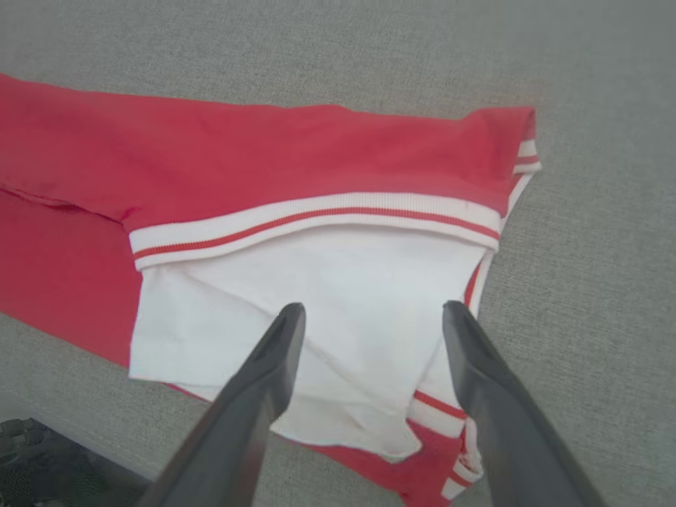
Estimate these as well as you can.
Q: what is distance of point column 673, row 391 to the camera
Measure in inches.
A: roughly 4.8 inches
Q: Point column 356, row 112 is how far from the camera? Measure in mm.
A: roughly 170 millimetres
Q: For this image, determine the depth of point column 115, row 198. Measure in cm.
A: roughly 17.5 centimetres
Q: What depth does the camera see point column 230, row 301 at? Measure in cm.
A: roughly 15.6 centimetres
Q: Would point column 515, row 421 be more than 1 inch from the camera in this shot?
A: yes
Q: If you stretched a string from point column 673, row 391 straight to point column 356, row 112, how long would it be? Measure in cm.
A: roughly 18.2 centimetres
